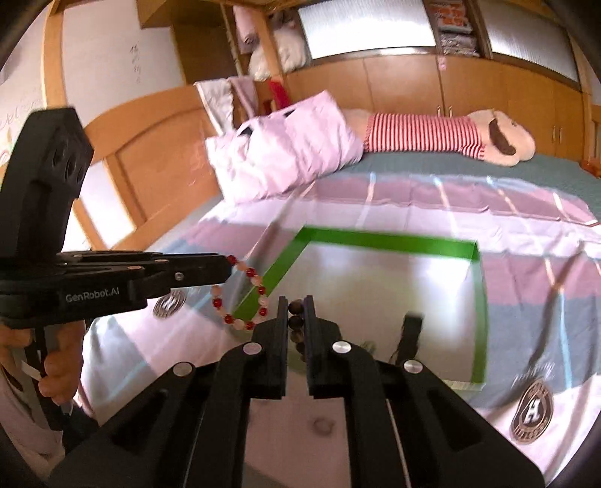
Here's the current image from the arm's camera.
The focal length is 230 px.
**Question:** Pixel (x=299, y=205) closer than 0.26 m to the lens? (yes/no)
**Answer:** No

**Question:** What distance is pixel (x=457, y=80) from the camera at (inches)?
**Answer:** Approx. 27.3 in

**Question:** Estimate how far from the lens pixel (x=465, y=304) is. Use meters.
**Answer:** Approx. 0.249 m

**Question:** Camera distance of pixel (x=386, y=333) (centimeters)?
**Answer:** Approx. 26.0 cm

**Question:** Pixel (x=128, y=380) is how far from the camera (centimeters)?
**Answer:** Approx. 25.6 cm

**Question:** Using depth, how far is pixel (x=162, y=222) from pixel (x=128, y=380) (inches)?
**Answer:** Approx. 19.5 in

